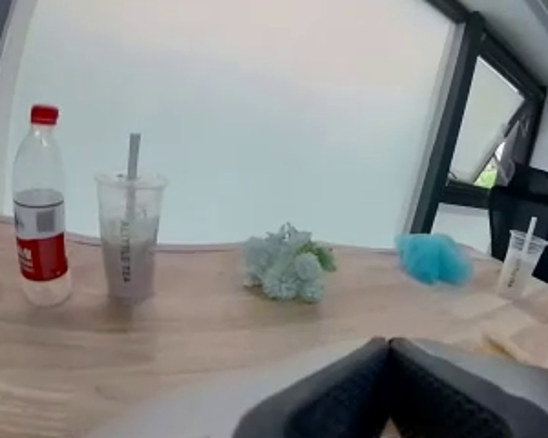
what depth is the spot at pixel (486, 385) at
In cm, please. 5.5cm.
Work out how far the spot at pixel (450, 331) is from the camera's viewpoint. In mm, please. 361mm.
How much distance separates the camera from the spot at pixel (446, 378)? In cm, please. 6.6cm.
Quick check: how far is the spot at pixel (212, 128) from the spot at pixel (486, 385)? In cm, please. 88.5cm.
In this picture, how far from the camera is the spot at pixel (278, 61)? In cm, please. 81.7cm.
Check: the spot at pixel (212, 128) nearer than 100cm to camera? Yep.
